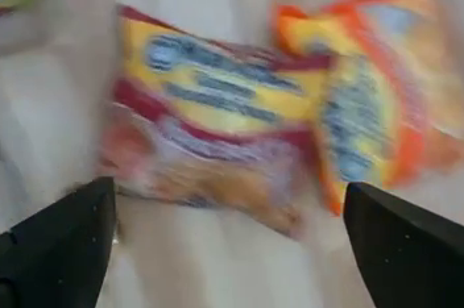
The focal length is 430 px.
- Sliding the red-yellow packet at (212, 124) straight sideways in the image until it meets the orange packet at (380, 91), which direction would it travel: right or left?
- Right.
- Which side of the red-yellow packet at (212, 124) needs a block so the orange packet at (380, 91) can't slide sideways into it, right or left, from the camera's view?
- Right.
